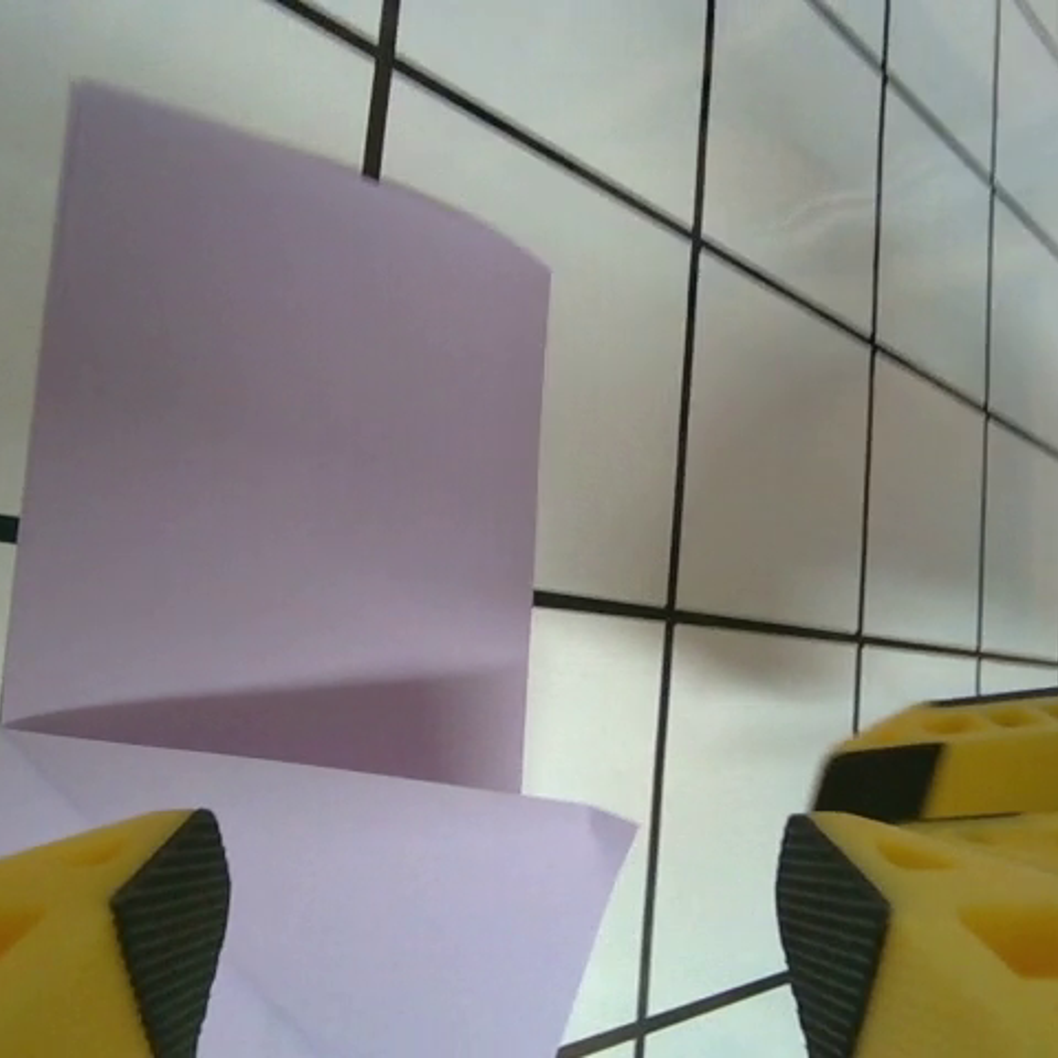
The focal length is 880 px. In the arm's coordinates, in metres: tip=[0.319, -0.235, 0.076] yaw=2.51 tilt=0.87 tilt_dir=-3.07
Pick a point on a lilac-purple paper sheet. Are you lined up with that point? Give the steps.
Lilac-purple paper sheet: pixel (276, 574)
Going straight down, the gripper lands at: (224, 758)
Error right in the picture ≈ 0.008 m
Error up in the picture ≈ 0.031 m
Picture right, in the arm's axes = (cos(yaw), sin(yaw)) = (cos(2.51), sin(2.51)) = (-0.807, 0.590)
Picture up, in the arm's axes = (-sin(yaw), cos(yaw)) = (-0.590, -0.807)
Move = error right × picture right + error up × picture up = 0.008 × (-0.807, 0.590) + 0.031 × (-0.590, -0.807) = (-0.025, -0.020) m
Goal = tip + move = (0.319, -0.235) + (-0.025, -0.020) = (0.294, -0.255) m
Length of the move = √((-0.025)² + (-0.020)²) = 0.032 m
Lined up (within 0.02 m)? 0.032 ≥ 0.02, so no
